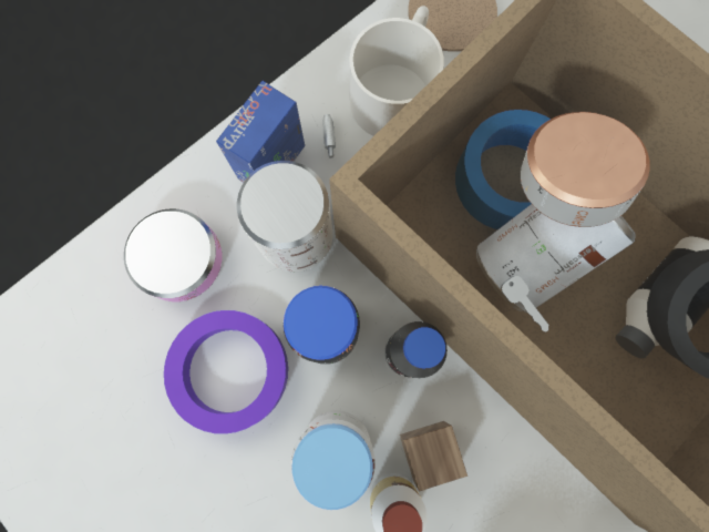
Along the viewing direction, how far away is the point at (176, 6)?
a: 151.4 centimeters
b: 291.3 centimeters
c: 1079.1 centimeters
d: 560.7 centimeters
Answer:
a
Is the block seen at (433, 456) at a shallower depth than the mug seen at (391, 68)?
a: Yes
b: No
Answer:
a
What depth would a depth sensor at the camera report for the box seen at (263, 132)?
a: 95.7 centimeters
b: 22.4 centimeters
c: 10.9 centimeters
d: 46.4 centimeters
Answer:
d
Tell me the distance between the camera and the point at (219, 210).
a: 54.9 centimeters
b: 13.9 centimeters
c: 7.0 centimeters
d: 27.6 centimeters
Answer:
a
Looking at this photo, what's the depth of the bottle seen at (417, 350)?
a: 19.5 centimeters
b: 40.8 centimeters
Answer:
b
